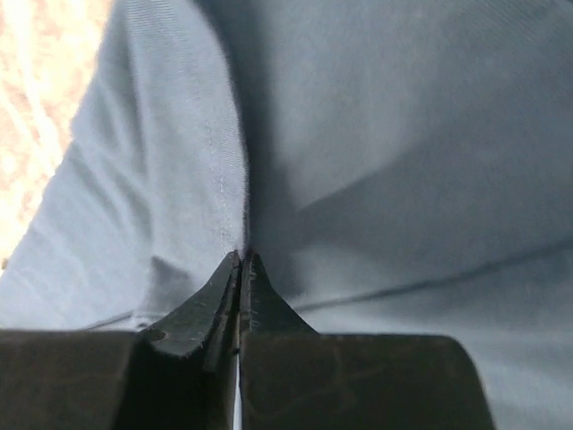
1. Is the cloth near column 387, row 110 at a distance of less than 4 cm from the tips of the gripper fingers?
No.
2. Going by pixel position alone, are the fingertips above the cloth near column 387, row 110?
No.
